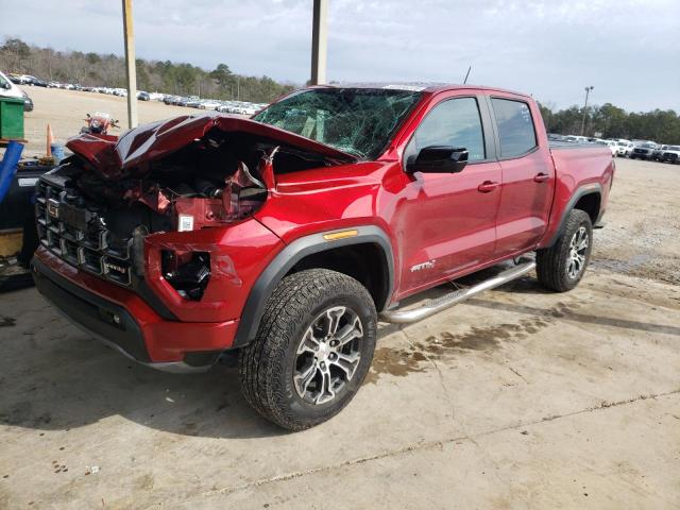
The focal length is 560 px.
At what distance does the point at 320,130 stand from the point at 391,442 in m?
2.07

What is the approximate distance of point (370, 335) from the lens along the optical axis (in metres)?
3.14

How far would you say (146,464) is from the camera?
106 inches

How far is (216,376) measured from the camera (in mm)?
3557

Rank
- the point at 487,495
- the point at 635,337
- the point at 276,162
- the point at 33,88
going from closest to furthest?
the point at 487,495 → the point at 276,162 → the point at 635,337 → the point at 33,88

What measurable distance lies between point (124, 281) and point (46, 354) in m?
1.54

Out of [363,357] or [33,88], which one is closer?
[363,357]

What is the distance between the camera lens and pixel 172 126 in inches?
106

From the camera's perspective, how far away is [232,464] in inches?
107

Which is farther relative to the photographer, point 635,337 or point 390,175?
point 635,337

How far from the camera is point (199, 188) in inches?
111

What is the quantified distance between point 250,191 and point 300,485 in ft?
4.53

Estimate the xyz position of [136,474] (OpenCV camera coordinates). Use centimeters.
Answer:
(-95, 103, 261)

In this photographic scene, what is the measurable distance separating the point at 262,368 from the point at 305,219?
74 centimetres

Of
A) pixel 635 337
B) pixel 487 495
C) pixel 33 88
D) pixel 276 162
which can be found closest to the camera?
pixel 487 495

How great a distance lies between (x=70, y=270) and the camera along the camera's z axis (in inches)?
115

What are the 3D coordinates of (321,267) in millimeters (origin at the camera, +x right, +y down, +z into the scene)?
(-108, 71, 3244)

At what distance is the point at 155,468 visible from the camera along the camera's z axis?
8.74 feet

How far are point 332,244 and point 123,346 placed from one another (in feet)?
3.65

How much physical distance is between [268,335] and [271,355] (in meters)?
0.10

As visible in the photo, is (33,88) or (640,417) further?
(33,88)

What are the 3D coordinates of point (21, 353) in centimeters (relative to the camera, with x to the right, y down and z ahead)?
(-210, 65, 368)

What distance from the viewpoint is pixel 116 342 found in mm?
2650
